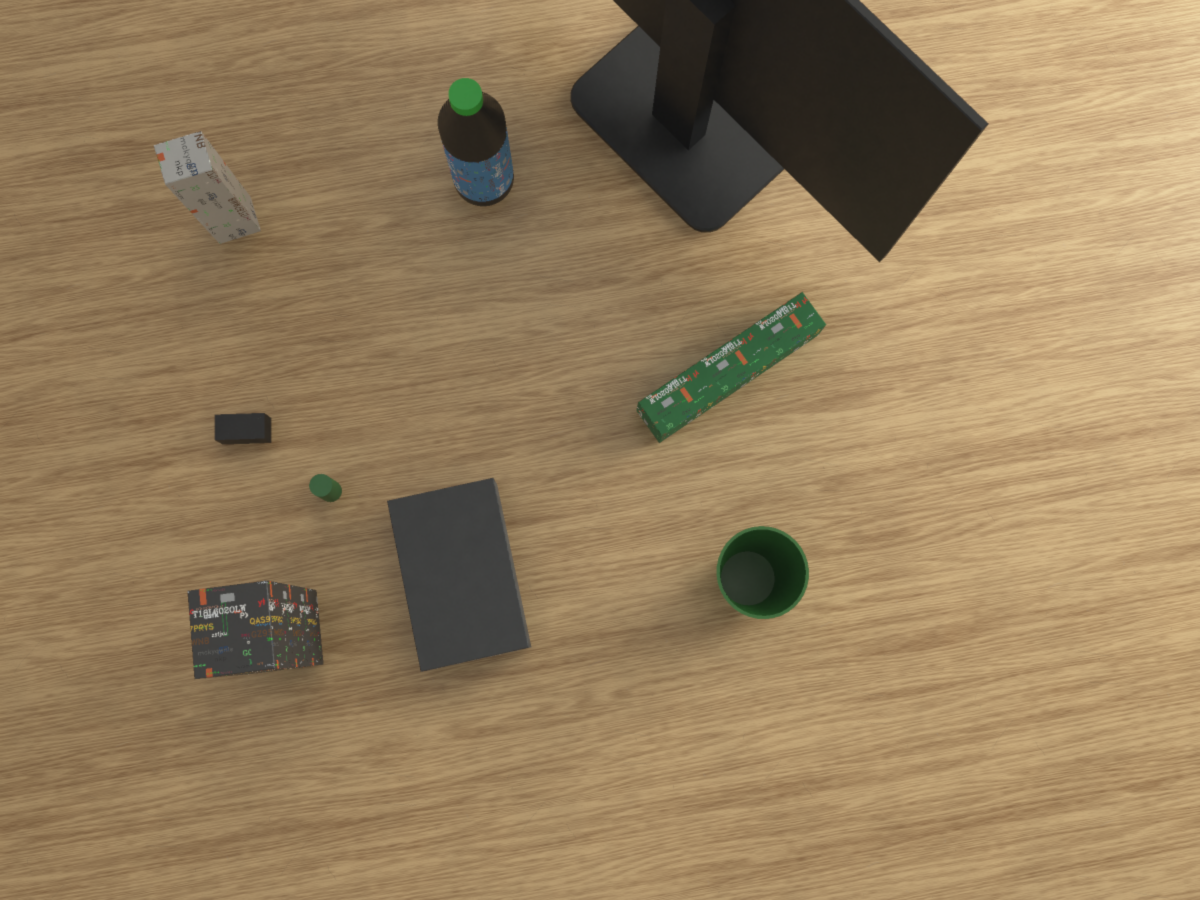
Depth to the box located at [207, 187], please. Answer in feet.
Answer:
3.8
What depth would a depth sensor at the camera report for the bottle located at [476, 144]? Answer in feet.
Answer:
3.8
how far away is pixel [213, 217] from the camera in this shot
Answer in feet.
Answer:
4.0
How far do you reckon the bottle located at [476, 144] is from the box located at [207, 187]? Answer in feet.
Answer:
0.8
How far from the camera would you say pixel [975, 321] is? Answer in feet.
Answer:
4.2
